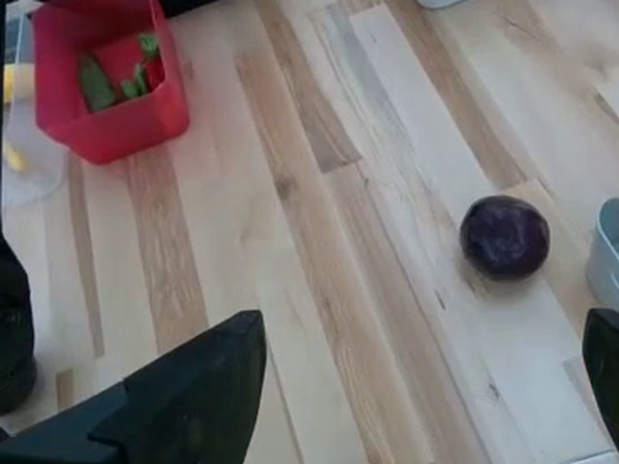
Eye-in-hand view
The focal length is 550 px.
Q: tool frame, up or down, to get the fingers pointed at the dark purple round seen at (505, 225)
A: Down.
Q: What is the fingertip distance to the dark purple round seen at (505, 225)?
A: ~295 millimeters.
